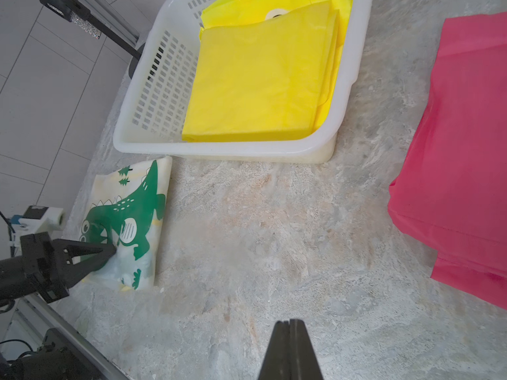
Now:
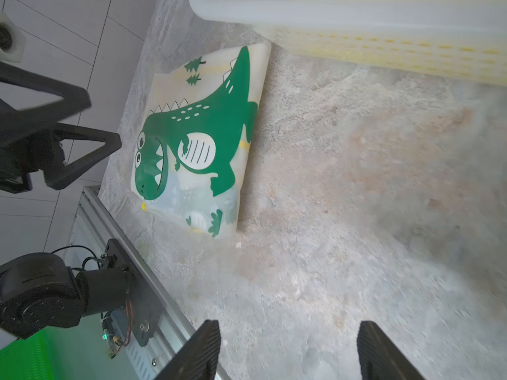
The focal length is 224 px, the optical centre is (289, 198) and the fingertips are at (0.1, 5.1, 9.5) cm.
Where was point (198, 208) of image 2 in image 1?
[126, 270]
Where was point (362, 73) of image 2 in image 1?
[224, 163]
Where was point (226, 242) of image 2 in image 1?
[152, 291]
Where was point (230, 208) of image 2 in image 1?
[146, 267]
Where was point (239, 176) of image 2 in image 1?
[152, 243]
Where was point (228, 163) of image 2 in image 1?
[145, 236]
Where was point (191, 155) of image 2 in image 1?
[124, 234]
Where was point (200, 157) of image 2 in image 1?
[128, 234]
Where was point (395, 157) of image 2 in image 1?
[243, 204]
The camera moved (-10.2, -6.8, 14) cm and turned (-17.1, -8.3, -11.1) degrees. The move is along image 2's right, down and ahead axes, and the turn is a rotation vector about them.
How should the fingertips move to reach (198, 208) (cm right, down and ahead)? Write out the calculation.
Match in image 1: (126, 270)
Lens distortion: small, but non-square pixels can throw off triangulation
Depth by eye ≈ 27.3 cm
Right of the camera = (x − centre x) × depth ÷ focal length = (198 − 289) × 27.3 ÷ 224 = -11.1 cm
Down from the camera = (y − centre y) × depth ÷ focal length = (208 − 198) × 27.3 ÷ 224 = 1.2 cm
Offset = (right, down, depth) − fingertips = (-11.1, 1.2, 27.3) − (0.1, 5.1, 9.5) = (-11.2, -3.9, 17.8) cm
Between the fingers? no
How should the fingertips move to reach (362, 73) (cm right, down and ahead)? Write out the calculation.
Match in image 1: (224, 163)
Lens distortion: small
Corrected for the turn = (224, 163) rotated by (17.1, 8.3, 11.1) degrees = (268, 81)
Parallax in x = 268 − 362 = -94 px
Pixels from centre = 268 − 289 = -21 px
Depth = (focal length × move right − pixels from centre × move ahead) ÷ parallax = (224 × (-10.2) − (-21) × 14) ÷ (-94) = (-2284.8 − (-294)) ÷ (-94) = -1990.8 ÷ (-94) = 21.2 cm
Right of the camera ≈ 6.9 cm
Down from the camera ≈ -11.1 cm
Offset = (right, down, depth) − fingertips = (6.9, -11.1, 21.2) − (0.1, 5.1, 9.5) = (6.8, -16.2, 11.7) cm
Between the fingers? no
